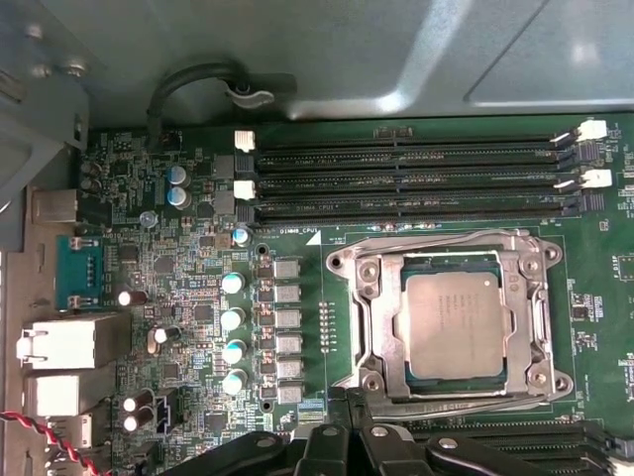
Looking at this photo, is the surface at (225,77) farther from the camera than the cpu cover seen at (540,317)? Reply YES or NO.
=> NO
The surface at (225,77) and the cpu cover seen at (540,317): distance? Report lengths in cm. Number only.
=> 15.7
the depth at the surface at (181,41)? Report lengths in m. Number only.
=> 0.121
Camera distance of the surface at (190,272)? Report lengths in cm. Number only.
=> 17.0
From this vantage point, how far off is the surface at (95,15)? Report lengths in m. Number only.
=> 0.106
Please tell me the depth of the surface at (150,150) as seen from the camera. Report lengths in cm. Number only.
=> 15.8
